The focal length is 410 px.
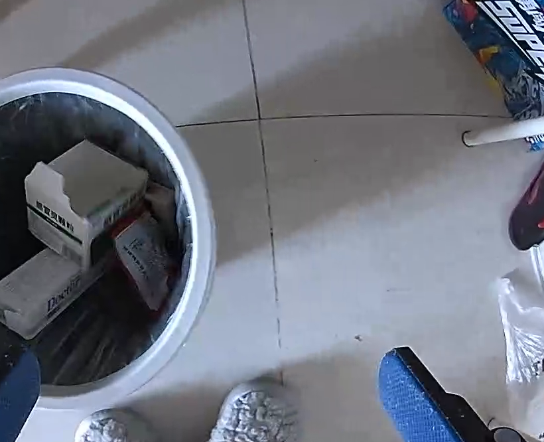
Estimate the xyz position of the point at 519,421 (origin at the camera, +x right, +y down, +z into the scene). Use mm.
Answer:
(411, 309, 516)

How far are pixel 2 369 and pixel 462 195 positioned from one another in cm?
61.0

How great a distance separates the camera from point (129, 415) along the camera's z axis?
478mm

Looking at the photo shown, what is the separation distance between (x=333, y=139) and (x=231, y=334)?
0.291 metres

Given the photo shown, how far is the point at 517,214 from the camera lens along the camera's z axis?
578 millimetres

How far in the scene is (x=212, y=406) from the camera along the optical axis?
512mm

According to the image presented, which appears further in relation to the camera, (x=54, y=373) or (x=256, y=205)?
(x=256, y=205)

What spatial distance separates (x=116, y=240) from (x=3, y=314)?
0.119 m

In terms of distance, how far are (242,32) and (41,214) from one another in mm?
377

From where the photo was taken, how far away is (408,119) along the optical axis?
0.563m

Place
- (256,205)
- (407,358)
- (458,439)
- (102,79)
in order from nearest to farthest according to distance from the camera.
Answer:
(458,439)
(407,358)
(102,79)
(256,205)

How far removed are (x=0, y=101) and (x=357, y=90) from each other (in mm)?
454

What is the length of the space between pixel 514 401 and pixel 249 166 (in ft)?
1.774

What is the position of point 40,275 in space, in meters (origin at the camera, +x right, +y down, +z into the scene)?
(-0.196, 0.047, 0.309)

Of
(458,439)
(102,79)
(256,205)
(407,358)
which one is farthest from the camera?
(256,205)

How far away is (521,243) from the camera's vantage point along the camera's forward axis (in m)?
0.577

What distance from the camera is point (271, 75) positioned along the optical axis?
539mm

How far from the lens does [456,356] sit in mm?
564

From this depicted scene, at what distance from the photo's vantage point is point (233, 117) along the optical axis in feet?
1.739

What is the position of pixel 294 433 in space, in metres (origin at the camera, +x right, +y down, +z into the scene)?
(0.036, 0.268, 0.475)

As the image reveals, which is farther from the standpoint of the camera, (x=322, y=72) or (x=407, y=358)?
(x=322, y=72)

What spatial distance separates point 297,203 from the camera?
537 mm

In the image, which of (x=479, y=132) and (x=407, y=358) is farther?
(x=479, y=132)
